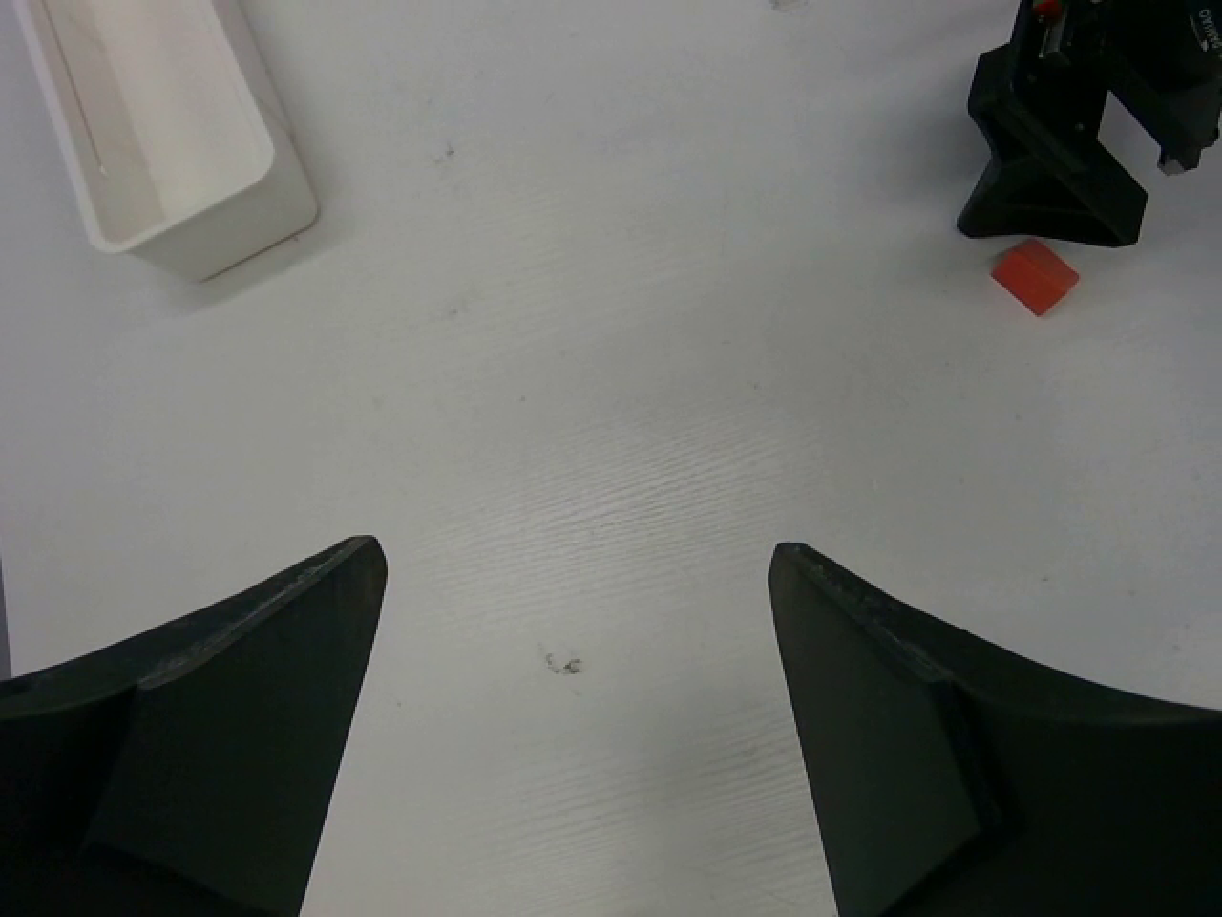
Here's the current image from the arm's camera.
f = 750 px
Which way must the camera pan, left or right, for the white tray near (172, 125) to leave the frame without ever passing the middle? right
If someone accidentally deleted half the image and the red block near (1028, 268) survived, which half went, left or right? left
